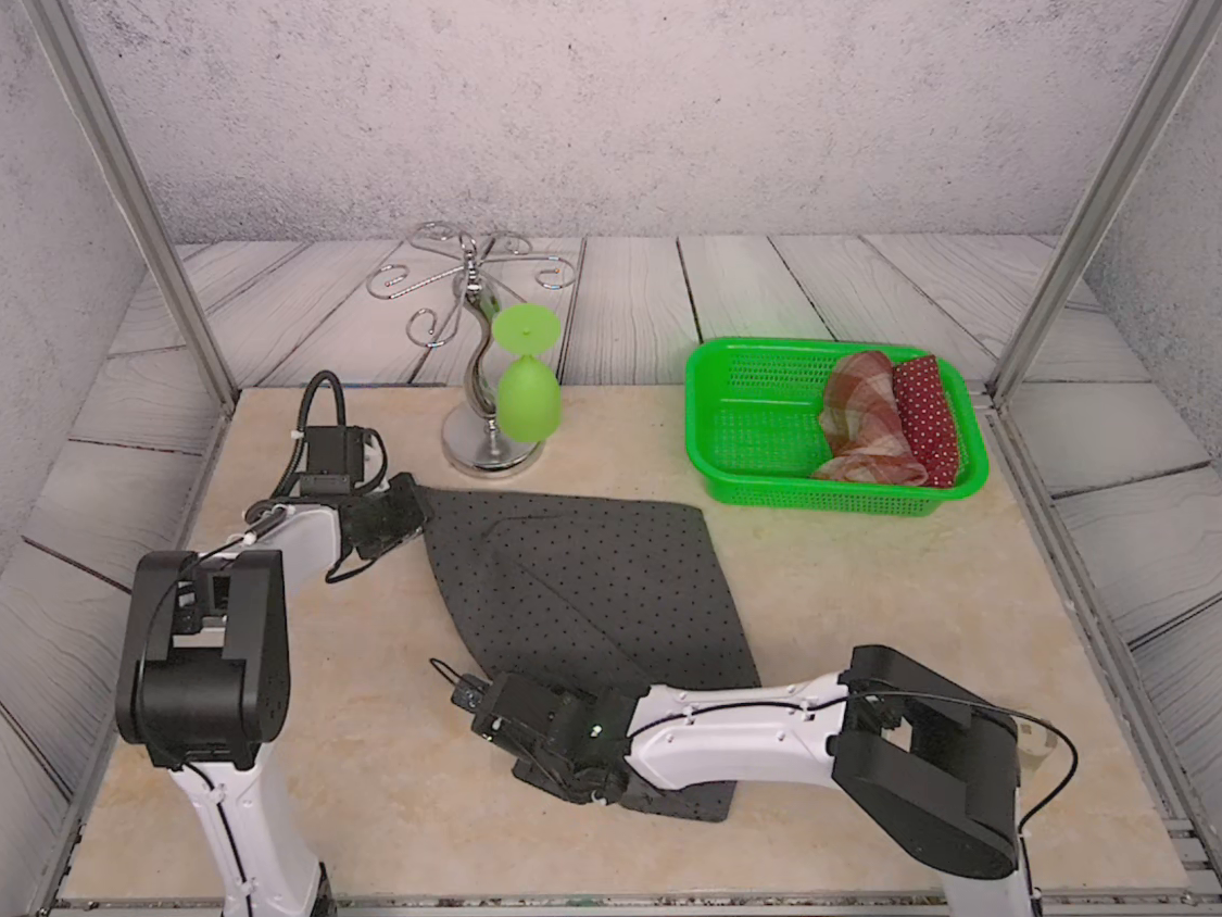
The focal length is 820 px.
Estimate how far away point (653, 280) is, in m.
1.135
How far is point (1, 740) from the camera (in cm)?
78.3
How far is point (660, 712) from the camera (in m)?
0.610
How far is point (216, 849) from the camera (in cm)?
58.5
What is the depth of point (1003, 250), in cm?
109.4
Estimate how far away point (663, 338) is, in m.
1.202
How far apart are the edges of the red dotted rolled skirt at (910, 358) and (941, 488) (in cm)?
20.7
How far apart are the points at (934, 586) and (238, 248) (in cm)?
99.6
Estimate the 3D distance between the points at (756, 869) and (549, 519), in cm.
45.5
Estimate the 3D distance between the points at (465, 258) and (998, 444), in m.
0.814
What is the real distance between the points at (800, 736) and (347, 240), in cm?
85.0
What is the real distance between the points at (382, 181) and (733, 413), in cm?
57.8
